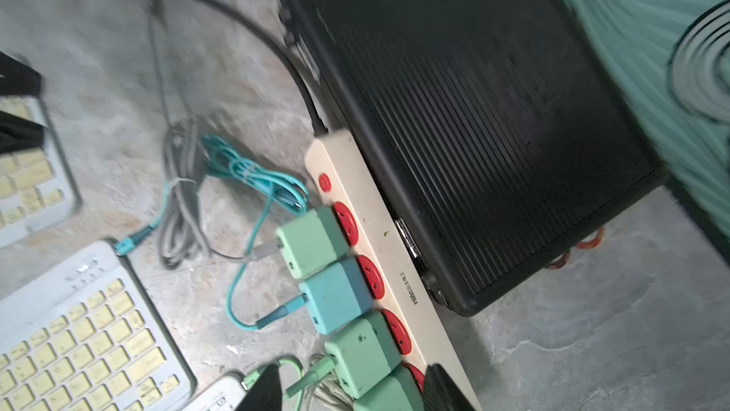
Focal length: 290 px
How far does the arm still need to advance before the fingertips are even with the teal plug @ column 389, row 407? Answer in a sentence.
The approach depth from the fingertips to the teal plug @ column 389, row 407 is about 7 cm.

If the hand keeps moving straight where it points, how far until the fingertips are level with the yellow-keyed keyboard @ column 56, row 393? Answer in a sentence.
The forward distance from the fingertips along the gripper's axis to the yellow-keyed keyboard @ column 56, row 393 is 9 cm.

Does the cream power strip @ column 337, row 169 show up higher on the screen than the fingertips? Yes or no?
Yes.

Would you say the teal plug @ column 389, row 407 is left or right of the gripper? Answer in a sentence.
Relative to the gripper, the teal plug @ column 389, row 407 is on the right.

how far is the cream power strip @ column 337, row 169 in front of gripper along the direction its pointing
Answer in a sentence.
Depth-wise, along the approach, the cream power strip @ column 337, row 169 lies in front of the fingers by 15 cm.

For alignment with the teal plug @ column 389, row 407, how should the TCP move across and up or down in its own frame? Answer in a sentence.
To line the gripper up with the teal plug @ column 389, row 407 in its own frame, it should move 3 cm right and 12 cm down.

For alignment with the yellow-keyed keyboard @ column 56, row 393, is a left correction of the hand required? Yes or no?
Yes

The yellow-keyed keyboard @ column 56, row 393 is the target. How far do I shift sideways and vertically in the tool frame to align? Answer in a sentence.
The alignment correction needed for the yellow-keyed keyboard @ column 56, row 393 in gripper coordinates is 24 cm left and 13 cm down.

